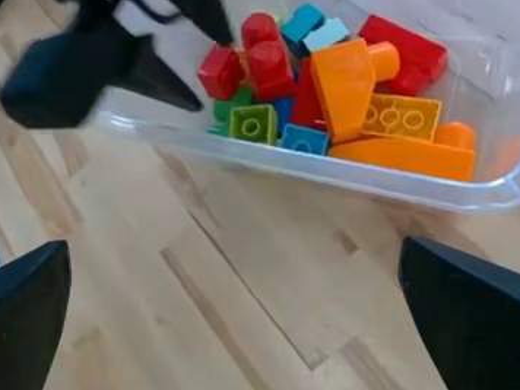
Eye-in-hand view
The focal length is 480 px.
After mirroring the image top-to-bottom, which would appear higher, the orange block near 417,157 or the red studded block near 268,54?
the orange block
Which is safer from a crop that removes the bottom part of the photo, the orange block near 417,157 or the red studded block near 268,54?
the red studded block
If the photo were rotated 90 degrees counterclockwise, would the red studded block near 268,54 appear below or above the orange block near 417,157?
below
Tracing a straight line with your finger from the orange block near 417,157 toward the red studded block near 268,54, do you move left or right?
left
